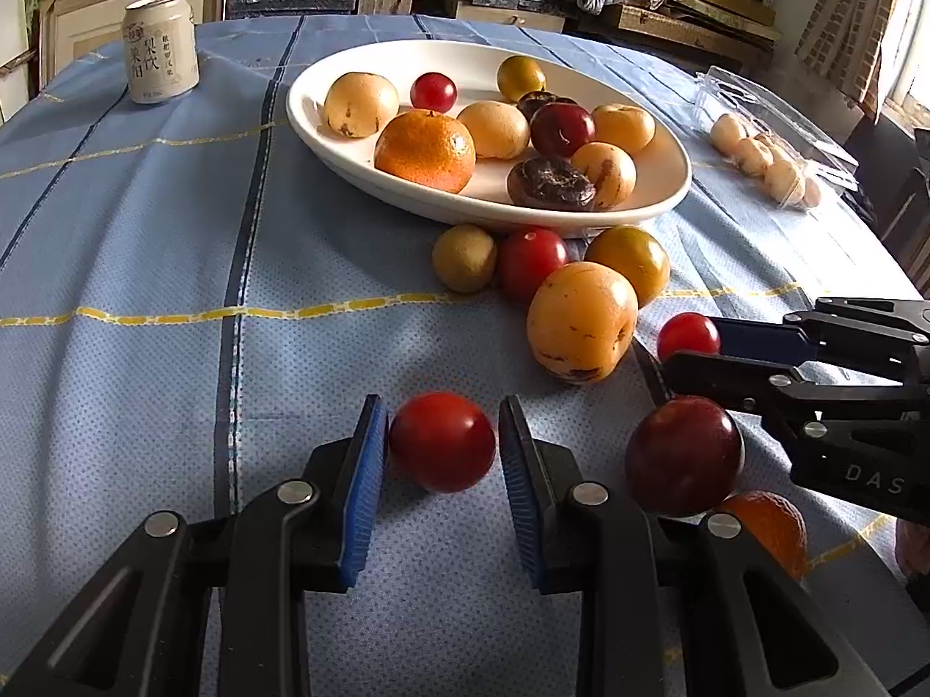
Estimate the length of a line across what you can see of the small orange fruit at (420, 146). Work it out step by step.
True size ≈ 4.5 cm
Edges: (380, 135), (474, 161)
Size in the image = √((474 - 380)² + (161 - 135)²) = 98 px
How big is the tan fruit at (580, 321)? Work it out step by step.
True size ≈ 4.1 cm
Edges: (550, 371), (613, 270)
Size in the image = √((613 - 550)² + (371 - 270)²) = 119 px
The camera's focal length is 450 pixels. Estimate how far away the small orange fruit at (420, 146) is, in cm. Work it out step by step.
Distance = focal length · true size / size in the image = 450 · 4.5 / 98 = 20.7 cm
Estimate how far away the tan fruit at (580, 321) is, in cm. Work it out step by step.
Distance = focal length · true size / size in the image = 450 · 4.1 / 119 = 15.5 cm
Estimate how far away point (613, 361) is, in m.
0.148
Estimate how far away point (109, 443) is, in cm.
11.8
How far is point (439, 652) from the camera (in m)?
0.094
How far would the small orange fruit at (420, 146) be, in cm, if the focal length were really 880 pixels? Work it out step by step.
Distance = focal length · true size / size in the image = 880 · 4.5 / 98 = 40.4 cm
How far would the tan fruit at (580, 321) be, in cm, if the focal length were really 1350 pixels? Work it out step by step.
Distance = focal length · true size / size in the image = 1350 · 4.1 / 119 = 46.5 cm
